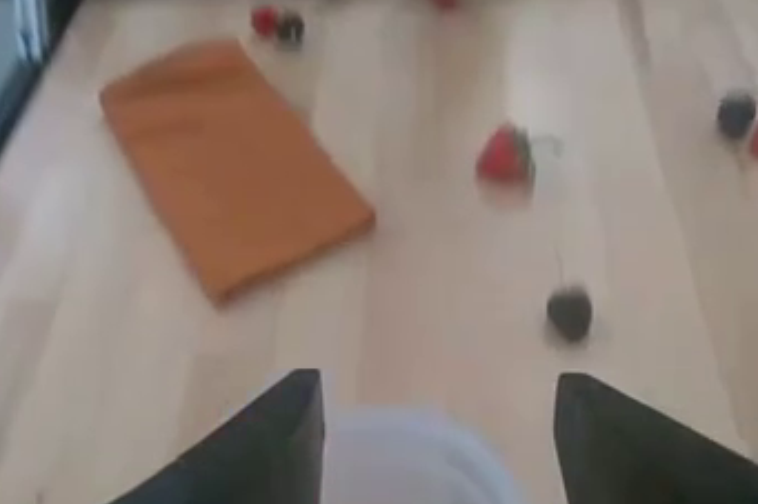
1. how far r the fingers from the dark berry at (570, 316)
29.1 cm in a straight line.
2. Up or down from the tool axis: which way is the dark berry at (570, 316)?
You'd move down.
